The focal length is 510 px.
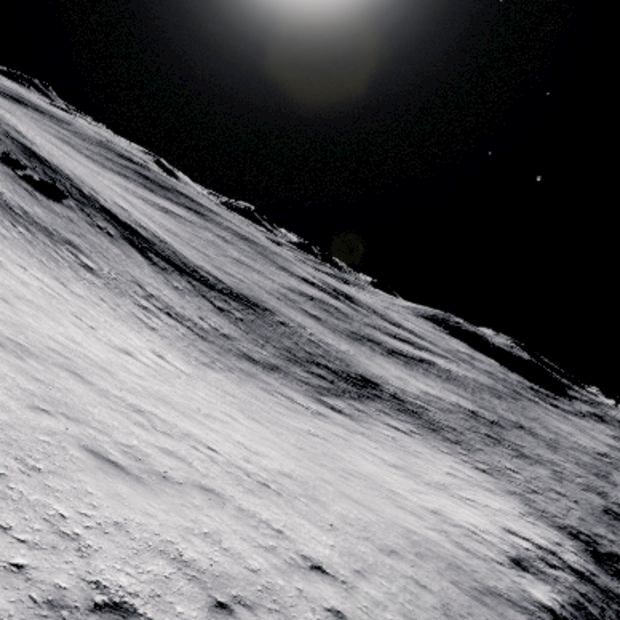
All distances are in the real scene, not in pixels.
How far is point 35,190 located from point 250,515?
3255 centimetres

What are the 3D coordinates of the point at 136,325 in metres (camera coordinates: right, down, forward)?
(-7.75, 0.78, 24.06)

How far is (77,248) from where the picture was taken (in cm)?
3039

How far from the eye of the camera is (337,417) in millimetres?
30201

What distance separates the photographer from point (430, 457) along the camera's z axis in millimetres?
31257

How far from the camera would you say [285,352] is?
39958mm

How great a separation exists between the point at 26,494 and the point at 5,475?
332 mm

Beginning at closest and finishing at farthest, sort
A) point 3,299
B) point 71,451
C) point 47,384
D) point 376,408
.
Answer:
point 71,451, point 47,384, point 3,299, point 376,408

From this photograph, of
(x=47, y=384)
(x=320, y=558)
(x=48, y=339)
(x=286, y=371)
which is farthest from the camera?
(x=286, y=371)

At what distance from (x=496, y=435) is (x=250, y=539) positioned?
48.5 metres

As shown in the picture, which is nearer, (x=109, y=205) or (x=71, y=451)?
(x=71, y=451)

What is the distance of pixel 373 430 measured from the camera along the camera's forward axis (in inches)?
1232

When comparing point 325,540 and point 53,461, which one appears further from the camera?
point 325,540

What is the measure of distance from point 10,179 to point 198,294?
1386 centimetres

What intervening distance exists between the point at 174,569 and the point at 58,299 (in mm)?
14659

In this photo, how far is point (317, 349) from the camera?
1841 inches

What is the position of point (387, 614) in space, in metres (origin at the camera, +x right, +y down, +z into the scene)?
(1.28, 5.01, 8.06)

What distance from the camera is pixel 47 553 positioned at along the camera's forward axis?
4666mm

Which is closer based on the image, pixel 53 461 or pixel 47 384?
pixel 53 461

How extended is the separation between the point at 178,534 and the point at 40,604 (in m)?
2.45

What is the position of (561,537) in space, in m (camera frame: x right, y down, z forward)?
(14.98, 13.60, 28.48)

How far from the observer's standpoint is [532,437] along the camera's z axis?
193 feet

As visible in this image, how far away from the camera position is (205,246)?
68.3m
